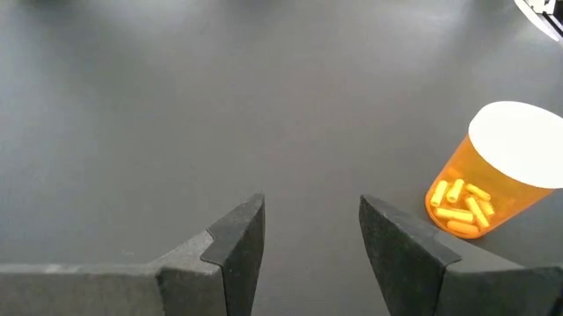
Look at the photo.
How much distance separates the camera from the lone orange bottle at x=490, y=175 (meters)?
0.123 meters
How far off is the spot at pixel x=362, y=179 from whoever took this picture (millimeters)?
186 millimeters
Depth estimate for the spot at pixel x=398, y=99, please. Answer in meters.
0.237 meters
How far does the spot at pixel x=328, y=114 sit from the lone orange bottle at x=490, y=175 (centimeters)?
12.4 centimeters
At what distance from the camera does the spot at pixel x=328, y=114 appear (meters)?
0.225 meters
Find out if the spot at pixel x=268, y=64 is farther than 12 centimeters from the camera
Yes
